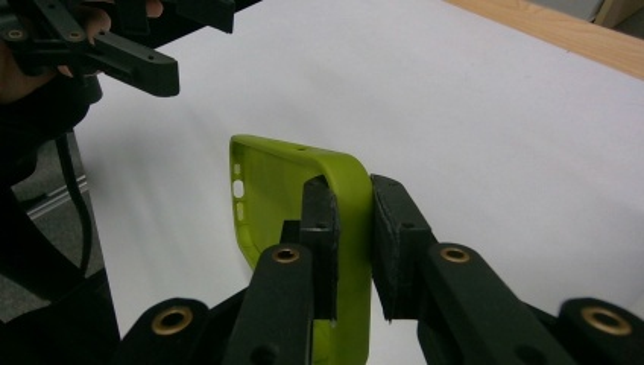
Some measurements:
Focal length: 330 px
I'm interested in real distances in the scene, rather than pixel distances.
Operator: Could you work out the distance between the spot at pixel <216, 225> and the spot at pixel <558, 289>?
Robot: 262 millimetres
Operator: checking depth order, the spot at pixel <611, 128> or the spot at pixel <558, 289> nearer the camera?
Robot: The spot at pixel <558, 289>
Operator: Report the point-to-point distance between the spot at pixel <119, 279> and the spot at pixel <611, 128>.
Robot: 440 millimetres
